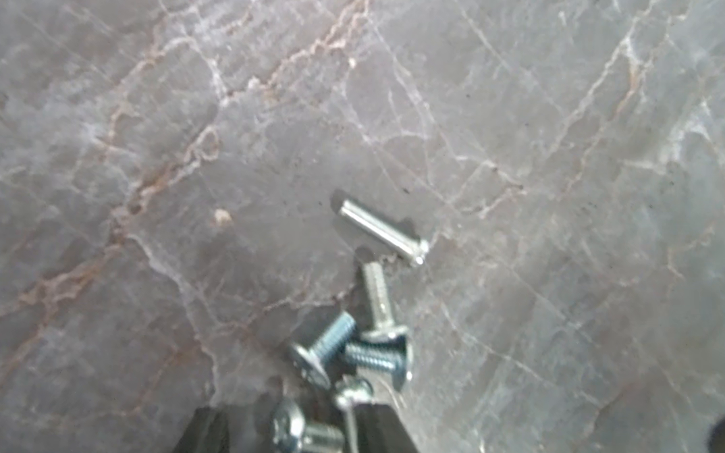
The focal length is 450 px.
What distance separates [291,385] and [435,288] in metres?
0.041

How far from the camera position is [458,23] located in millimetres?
115

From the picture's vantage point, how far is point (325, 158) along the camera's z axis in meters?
0.104

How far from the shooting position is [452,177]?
118 mm

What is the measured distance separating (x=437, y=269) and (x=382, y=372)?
2.7 cm

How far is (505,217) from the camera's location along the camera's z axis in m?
0.125

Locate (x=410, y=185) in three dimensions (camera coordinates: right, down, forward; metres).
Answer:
(0.011, -0.010, 0.113)

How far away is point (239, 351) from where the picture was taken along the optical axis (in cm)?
9.9

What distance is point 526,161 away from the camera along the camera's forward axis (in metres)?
0.126

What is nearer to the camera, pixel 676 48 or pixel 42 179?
pixel 42 179

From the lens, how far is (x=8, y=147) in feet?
0.252

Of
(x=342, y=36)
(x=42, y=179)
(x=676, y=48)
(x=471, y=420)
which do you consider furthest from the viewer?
(x=676, y=48)

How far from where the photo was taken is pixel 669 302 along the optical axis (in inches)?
5.89

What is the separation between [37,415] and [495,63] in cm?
12.8

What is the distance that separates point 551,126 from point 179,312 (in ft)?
0.340

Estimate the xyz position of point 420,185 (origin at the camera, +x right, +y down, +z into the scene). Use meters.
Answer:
(0.013, -0.010, 0.114)

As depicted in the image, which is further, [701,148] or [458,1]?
[701,148]

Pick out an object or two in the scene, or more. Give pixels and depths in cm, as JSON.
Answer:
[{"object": "screws", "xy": [300, 438], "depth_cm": 10.4}, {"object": "desktop", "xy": [52, 32], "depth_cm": 7.8}]
